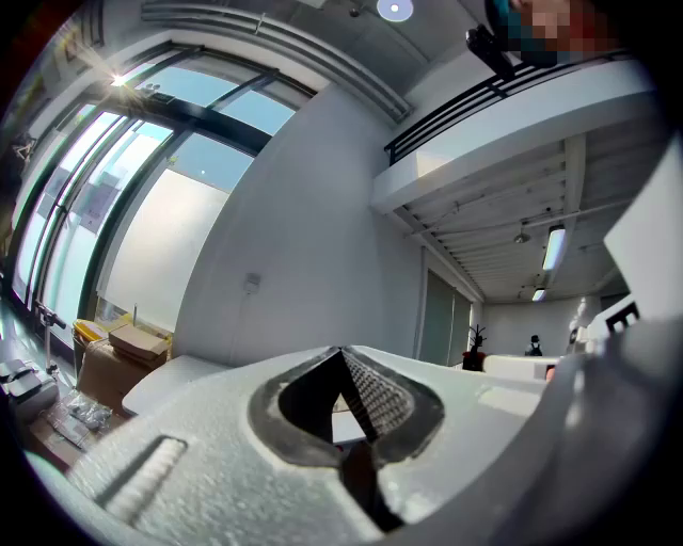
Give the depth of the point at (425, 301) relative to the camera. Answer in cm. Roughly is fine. Around 206 centimetres.
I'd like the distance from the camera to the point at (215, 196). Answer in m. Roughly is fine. About 1.10 metres from the camera.
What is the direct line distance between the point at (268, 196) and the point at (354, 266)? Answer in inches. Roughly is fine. Roughly 36 inches.
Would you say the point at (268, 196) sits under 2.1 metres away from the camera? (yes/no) yes
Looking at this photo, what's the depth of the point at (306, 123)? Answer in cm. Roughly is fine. About 135 centimetres.
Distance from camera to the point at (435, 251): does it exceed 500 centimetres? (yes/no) no
